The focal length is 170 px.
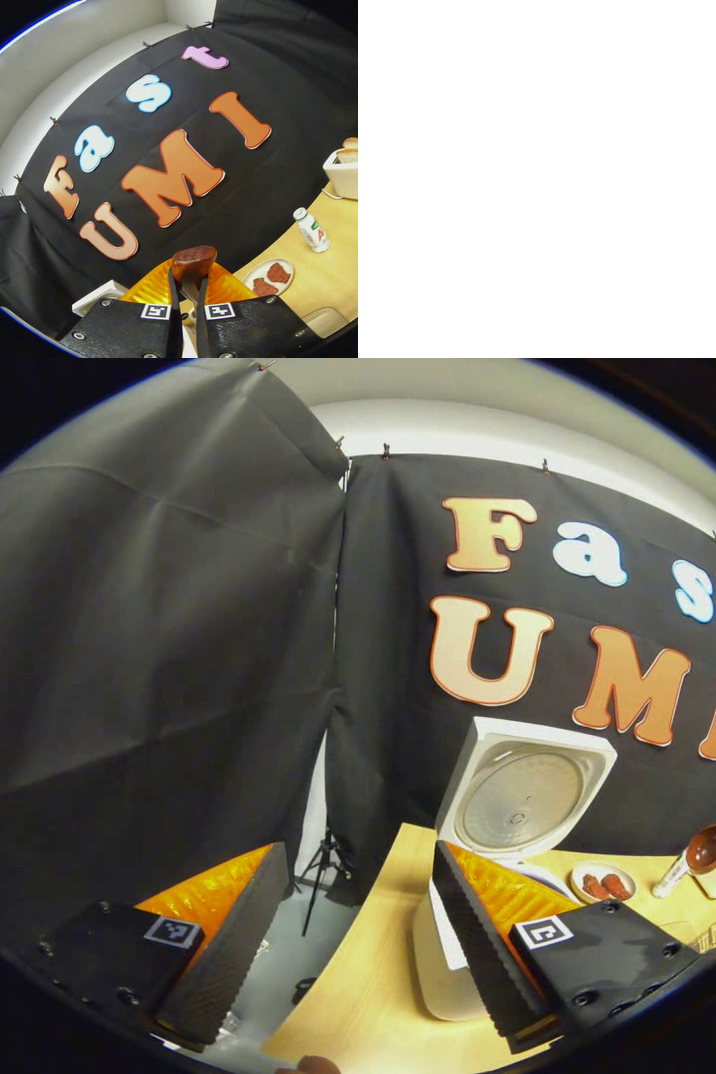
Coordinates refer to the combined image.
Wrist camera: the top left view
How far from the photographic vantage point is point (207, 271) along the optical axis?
0.10 metres

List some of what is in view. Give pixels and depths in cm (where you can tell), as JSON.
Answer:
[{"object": "small bottle", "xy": [311, 230], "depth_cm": 32.7}, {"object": "toaster", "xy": [355, 174]}, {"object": "wooden spoon", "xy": [192, 267], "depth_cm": 9.5}, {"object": "small plate", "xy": [268, 278], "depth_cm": 42.0}]

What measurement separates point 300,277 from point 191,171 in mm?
610

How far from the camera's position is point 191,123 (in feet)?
2.27

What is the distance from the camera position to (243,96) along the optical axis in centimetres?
66.0

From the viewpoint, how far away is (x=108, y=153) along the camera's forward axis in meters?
0.74

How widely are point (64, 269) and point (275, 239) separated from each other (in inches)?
47.89

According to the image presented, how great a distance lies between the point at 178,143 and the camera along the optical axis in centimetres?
69.6

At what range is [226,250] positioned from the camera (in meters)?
0.69

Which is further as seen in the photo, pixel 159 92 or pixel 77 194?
pixel 77 194

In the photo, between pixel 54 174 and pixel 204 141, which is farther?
pixel 54 174

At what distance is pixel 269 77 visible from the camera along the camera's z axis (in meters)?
0.63

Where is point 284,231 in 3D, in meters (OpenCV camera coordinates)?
(0.500, 0.281, 0.655)

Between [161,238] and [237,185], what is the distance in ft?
1.42

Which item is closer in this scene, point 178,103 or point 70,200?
point 178,103

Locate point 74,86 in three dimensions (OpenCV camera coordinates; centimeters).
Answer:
(-75.5, -75.6, 85.9)

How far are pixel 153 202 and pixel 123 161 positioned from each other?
0.25m

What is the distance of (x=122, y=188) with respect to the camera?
0.74 m
